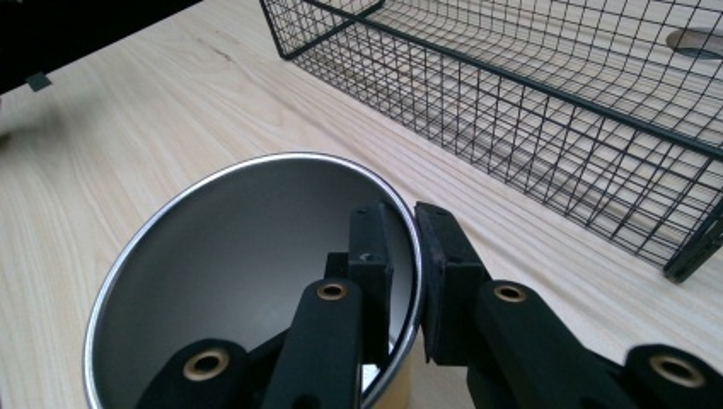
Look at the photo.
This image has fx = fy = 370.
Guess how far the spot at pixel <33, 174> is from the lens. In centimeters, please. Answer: Depth: 33.4 centimeters.
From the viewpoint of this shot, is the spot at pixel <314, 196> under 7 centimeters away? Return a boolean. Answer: false
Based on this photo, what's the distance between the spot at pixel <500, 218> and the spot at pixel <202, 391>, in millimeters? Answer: Best guess: 202 millimeters.
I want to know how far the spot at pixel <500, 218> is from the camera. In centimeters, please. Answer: Its depth is about 22.1 centimeters.
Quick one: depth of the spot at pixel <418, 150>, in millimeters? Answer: The depth is 269 millimeters.
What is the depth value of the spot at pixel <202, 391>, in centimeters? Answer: Looks like 4.8 centimeters.
